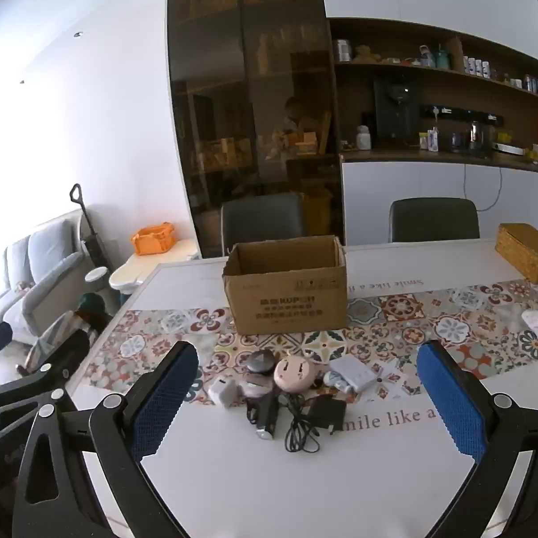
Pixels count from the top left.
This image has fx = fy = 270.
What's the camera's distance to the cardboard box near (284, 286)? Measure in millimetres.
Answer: About 494 millimetres.
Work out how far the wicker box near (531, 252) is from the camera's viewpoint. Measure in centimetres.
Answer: About 58.9 centimetres.
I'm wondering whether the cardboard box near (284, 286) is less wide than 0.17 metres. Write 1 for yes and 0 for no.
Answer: 0
